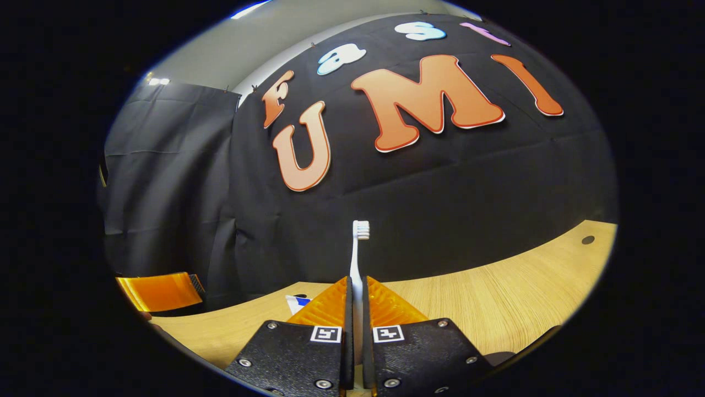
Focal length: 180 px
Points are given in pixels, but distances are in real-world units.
* **line length the point at (331, 125) to the point at (301, 184):** 24.4 centimetres
* **which farther the point at (315, 156) vs the point at (388, 180):** the point at (315, 156)
* **estimated depth of the point at (331, 125):** 49.6 centimetres
* **the point at (423, 98)-the point at (223, 255) closer to camera:** the point at (423, 98)
